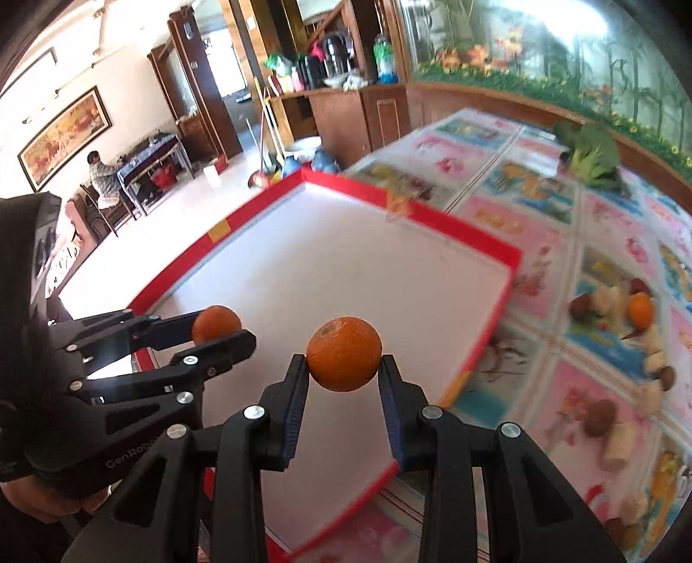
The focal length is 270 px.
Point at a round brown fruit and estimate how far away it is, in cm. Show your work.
Position in the image: (344, 351)
Edges: (307, 361), (382, 346)
Apparent size = sqrt((382 - 307)^2 + (361 - 346)^2) = 76 px
Actual size ≈ 3.2 cm
Depth = focal length * actual size / apparent size = 270 * 3.2 / 76 = 11.4 cm
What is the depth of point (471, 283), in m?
0.186
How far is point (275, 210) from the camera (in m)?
0.287
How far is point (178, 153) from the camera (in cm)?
265.9
